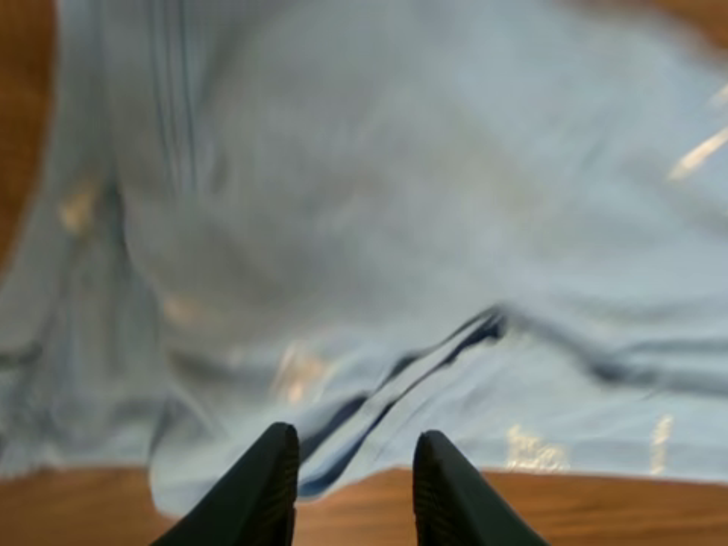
Less than 16 in from the camera: is that where the surface at (649,144) is? Answer yes or no. Yes.
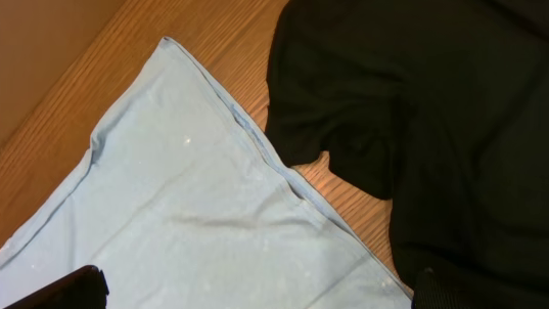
Less than 10 in from the camera: is that where the surface at (59,109) is? Answer yes or no. No.
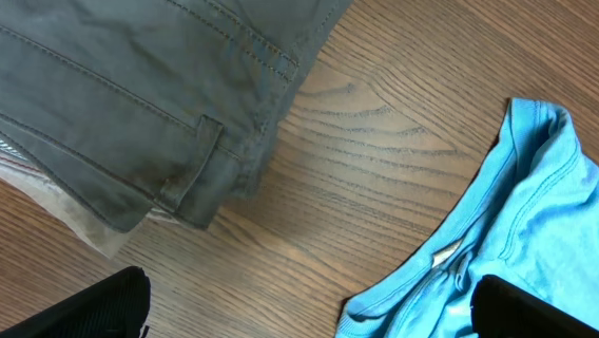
Less than 2 in from the camera: is that where the surface at (87,298) is? Answer yes or no. No.
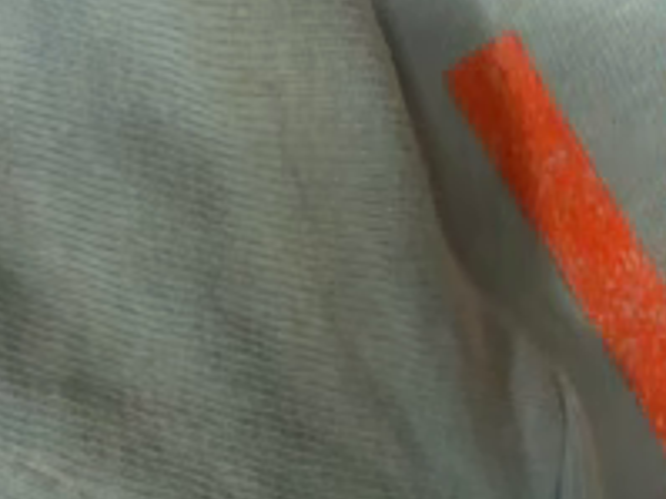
Less than 9 in from the camera: is that where the surface at (179,55) is? Answer yes or no. Yes.
